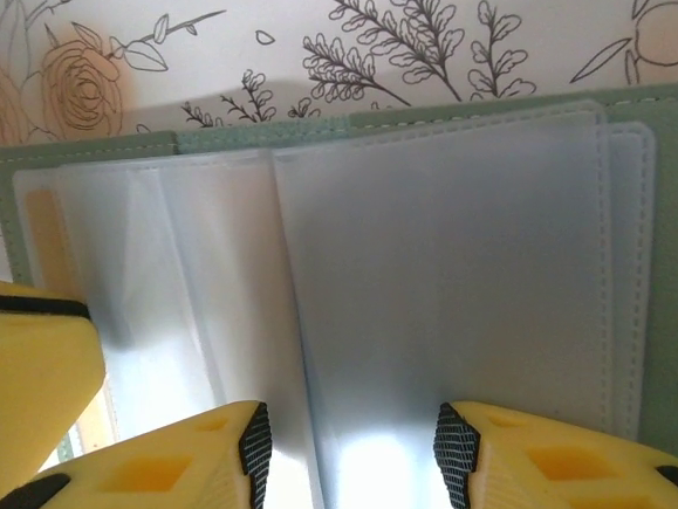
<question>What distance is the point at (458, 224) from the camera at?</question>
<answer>Approximately 7.8 centimeters.</answer>
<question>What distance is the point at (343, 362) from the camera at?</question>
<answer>Approximately 9.4 centimeters.</answer>
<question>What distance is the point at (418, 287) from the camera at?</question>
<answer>Approximately 8.4 centimeters.</answer>
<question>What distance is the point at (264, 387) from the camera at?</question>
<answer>Approximately 10.2 centimeters.</answer>
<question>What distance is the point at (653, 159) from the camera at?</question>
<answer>Approximately 6.9 centimeters.</answer>
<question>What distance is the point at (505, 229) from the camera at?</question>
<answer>Approximately 7.6 centimeters.</answer>
